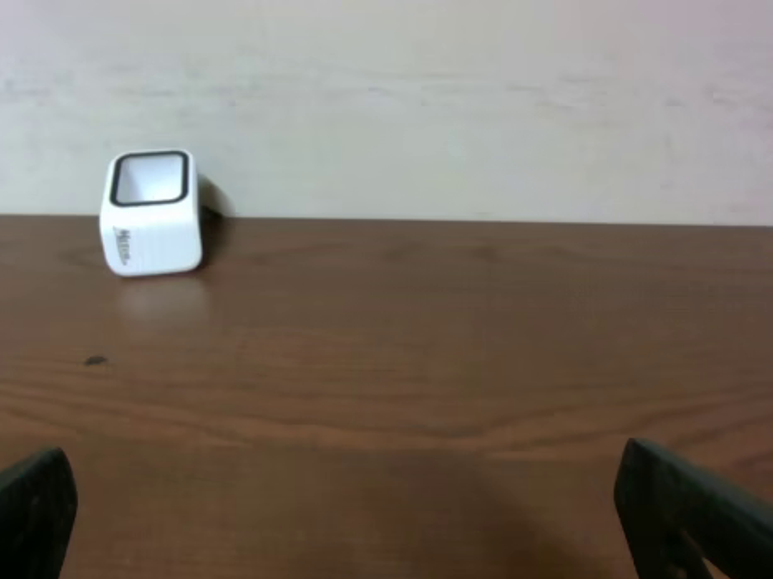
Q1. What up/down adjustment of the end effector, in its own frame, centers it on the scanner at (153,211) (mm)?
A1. 60 mm down

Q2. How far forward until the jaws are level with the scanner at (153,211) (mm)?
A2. approximately 398 mm

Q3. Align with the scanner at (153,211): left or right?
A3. left

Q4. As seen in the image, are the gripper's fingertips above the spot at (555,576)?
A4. yes

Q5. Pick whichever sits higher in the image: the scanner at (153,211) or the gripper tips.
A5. the scanner at (153,211)

